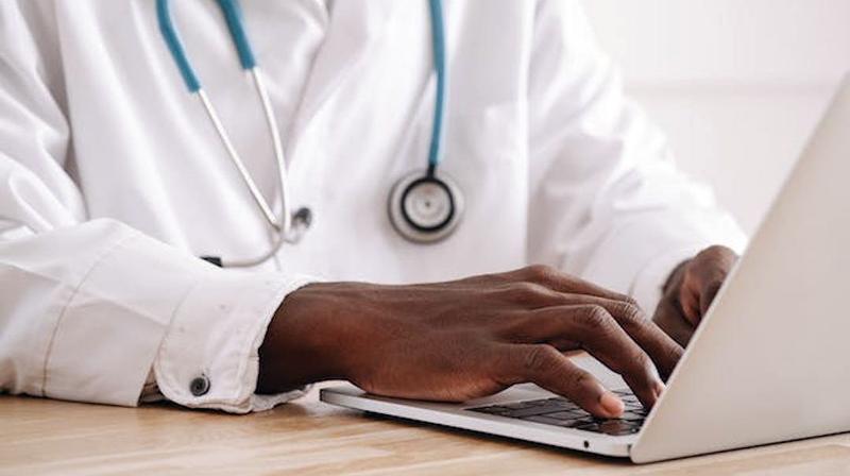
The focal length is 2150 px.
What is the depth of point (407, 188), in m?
1.27
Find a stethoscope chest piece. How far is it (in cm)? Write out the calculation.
Pixel: (425, 206)
Opposite edges: (389, 211), (462, 201)
Size in the image = sqrt((462 - 389)**2 + (211 - 201)**2) = 74 px
True size ~ 4.4 cm
Depth = focal length * true size / size in the image = 2150 * 4.4 / 74 = 127.8 cm
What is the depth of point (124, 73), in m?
1.18
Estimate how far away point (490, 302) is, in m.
0.89
